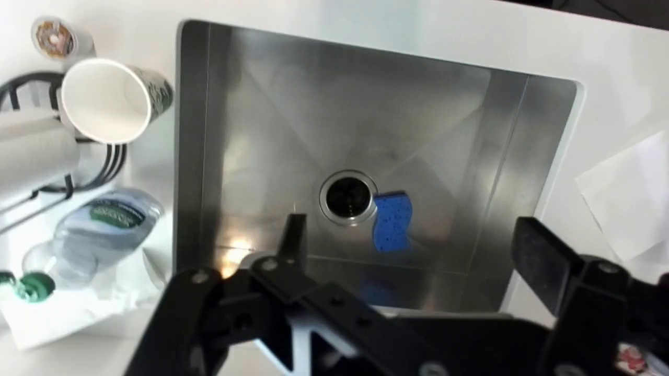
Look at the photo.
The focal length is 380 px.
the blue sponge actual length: 4.8 inches.
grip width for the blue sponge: 2.7 inches.
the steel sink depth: 27.5 inches.
